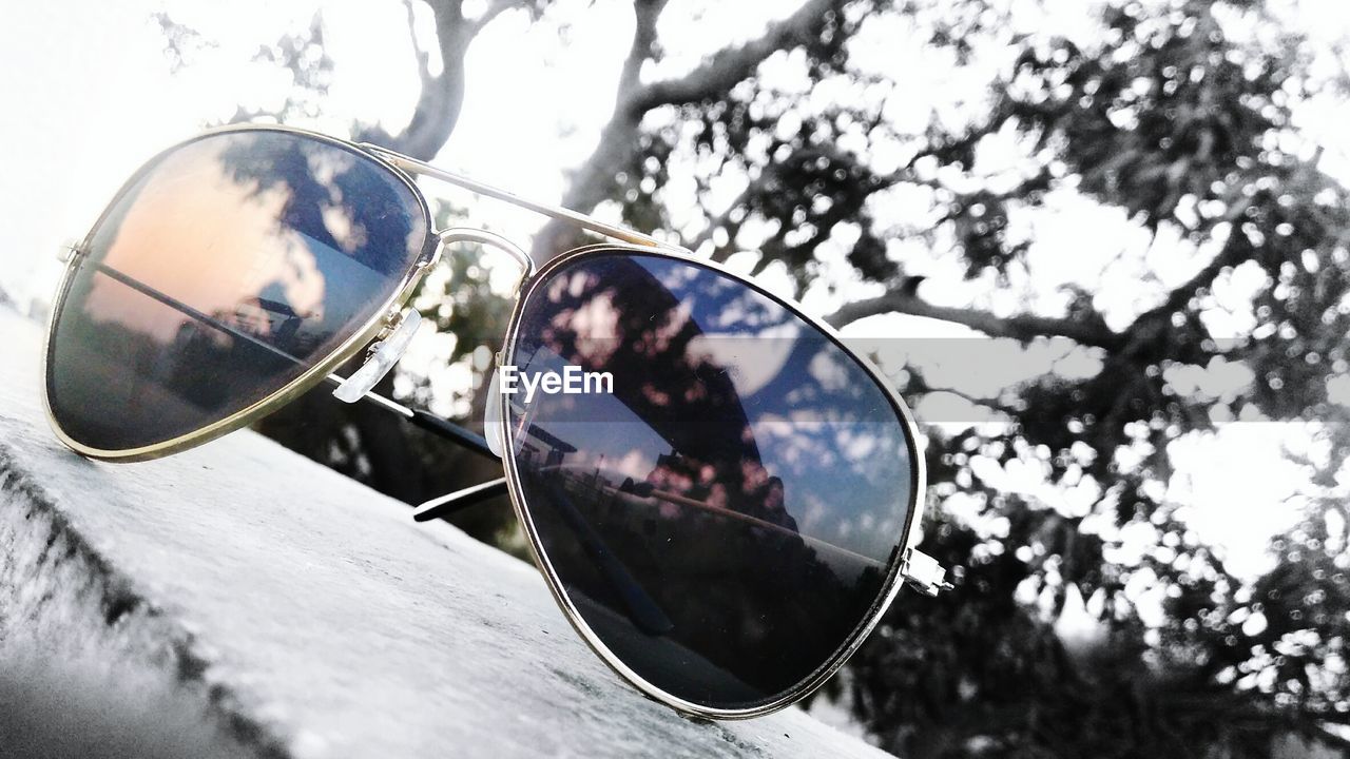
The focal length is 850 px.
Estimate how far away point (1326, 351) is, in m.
0.183
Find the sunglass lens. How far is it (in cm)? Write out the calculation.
Location: (705, 474)
Edges: (575, 259), (823, 668)
Apparent span = √((823 - 575)² + (668 - 259)²) = 478 px
True span ≈ 5.8 cm
Depth = focal length · true span / apparent span = 850 · 5.8 / 478 = 10.3 cm
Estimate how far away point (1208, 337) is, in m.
0.191
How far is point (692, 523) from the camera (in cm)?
10.0
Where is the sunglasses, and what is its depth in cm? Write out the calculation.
Location: (584, 423)
Edges: (99, 227), (943, 578)
Apparent span = √((943 - 99)² + (578 - 227)²) = 914 px
True span ≈ 11.6 cm
Depth = focal length · true span / apparent span = 850 · 11.6 / 914 = 10.8 cm
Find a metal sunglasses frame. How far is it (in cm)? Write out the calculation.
Location: (528, 287)
Edges: (102, 219), (946, 584)
Apparent span = √((946 - 102)² + (584 - 219)²) = 920 px
True span ≈ 11.9 cm
Depth = focal length · true span / apparent span = 850 · 11.9 / 920 = 11.0 cm
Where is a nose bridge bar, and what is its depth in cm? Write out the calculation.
Location: (517, 200)
Edges: (361, 147), (682, 249)
Apparent span = √((682 - 361)² + (249 - 147)²) = 337 px
True span ≈ 5.1 cm
Depth = focal length · true span / apparent span = 850 · 5.1 / 337 = 12.9 cm
